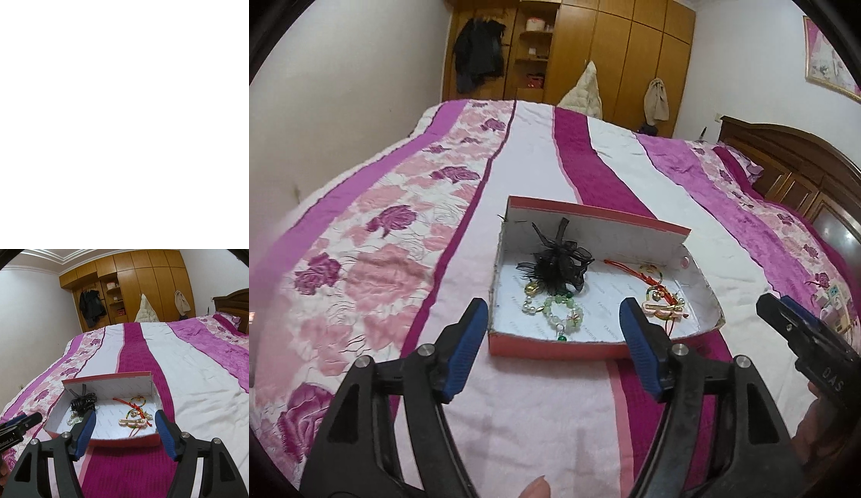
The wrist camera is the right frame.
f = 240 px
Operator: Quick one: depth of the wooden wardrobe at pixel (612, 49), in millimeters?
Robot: 1779 mm
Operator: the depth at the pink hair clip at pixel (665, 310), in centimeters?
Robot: 27.0 cm
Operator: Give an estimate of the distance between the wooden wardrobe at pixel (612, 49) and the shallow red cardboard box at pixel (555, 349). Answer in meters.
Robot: 2.738 m
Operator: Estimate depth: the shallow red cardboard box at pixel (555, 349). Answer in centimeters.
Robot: 18.7 cm
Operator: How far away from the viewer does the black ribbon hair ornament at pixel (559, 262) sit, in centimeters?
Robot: 26.8 cm
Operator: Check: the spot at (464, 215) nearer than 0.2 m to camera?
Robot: no
